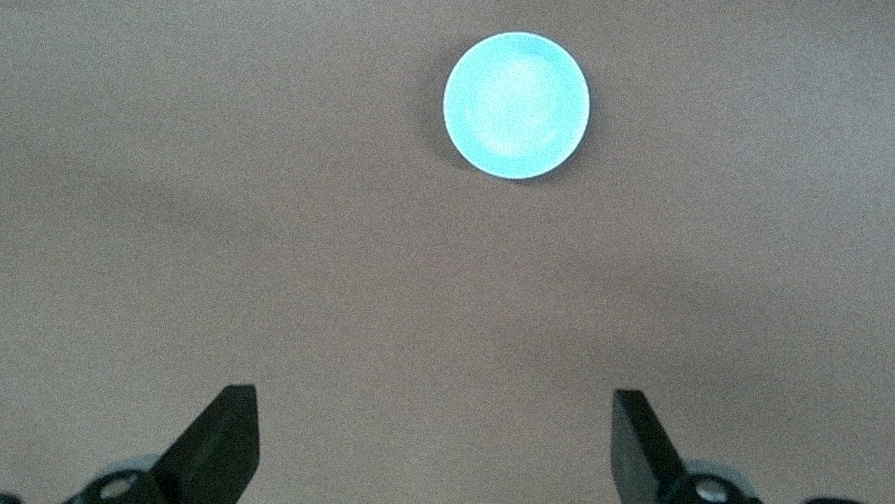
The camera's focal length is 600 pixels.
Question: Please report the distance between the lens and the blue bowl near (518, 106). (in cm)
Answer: 53.3 cm

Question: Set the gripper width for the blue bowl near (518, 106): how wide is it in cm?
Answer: 12.2 cm

